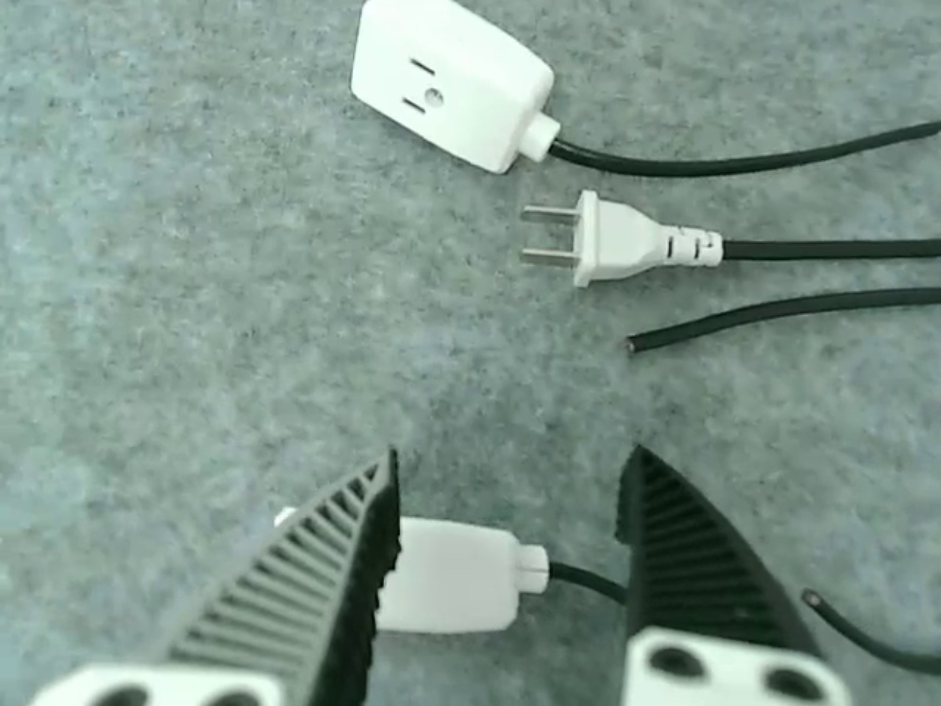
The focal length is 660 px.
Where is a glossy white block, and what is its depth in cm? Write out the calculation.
Position in the image: (449, 578)
Edges: (459, 631), (470, 526)
Size in the image = √((470 - 459)² + (631 - 526)²) = 106 px
Physical size ≈ 2.0 cm
Depth = focal length · physical size / size in the image = 660 · 2.0 / 106 = 12.5 cm
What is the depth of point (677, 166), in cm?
18.7
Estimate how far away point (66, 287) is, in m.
0.172
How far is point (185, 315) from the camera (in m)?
0.172
